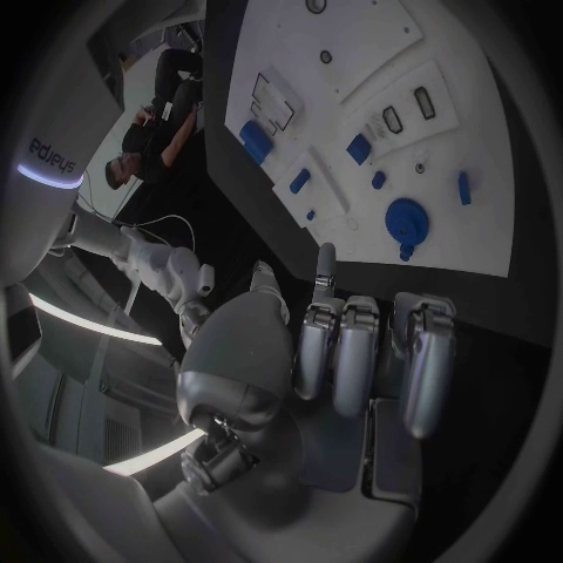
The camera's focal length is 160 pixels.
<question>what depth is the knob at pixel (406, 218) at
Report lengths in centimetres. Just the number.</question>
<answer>15.9</answer>
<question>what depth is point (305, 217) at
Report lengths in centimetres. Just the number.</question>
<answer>33.7</answer>
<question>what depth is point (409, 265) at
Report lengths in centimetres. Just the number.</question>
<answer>22.4</answer>
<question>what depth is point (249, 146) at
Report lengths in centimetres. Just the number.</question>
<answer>25.0</answer>
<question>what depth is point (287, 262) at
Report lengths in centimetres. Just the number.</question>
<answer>71.4</answer>
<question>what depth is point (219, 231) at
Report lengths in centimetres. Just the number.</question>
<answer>107.4</answer>
